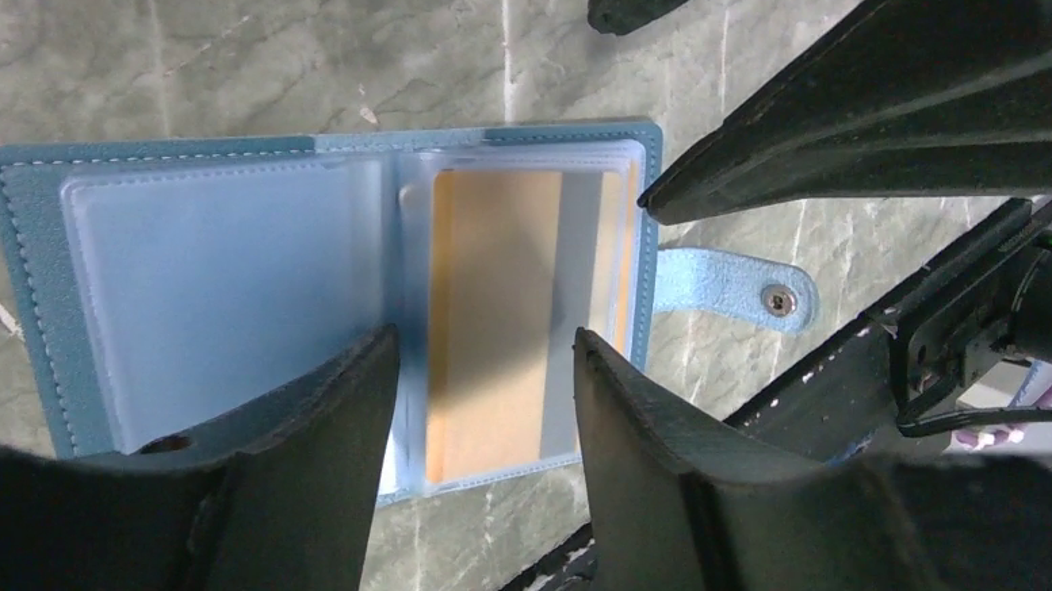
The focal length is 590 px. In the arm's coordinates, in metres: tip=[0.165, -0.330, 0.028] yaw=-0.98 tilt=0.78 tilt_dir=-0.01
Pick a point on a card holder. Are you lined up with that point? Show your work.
Card holder: at (211, 256)
Going straight down, the gripper lands at: (467, 326)
Error right in the image ≈ -0.059 m
Error up in the image ≈ 0.025 m
Image right, in the arm's axes = (cos(yaw), sin(yaw)) = (cos(-0.98), sin(-0.98)) = (0.557, -0.830)
Image up, in the arm's axes = (-sin(yaw), cos(yaw)) = (0.830, 0.557)
Move = error right × image right + error up × image up = -0.059 × (0.557, -0.830) + 0.025 × (0.830, 0.557) = (-0.012, 0.063) m
New position = tip + move = (0.165, -0.330) + (-0.012, 0.063) = (0.153, -0.267) m
Length of the move = √((-0.012)² + 0.063²) = 0.064 m
Lined up (within 0.02 m)? 0.064 ≥ 0.02, so no
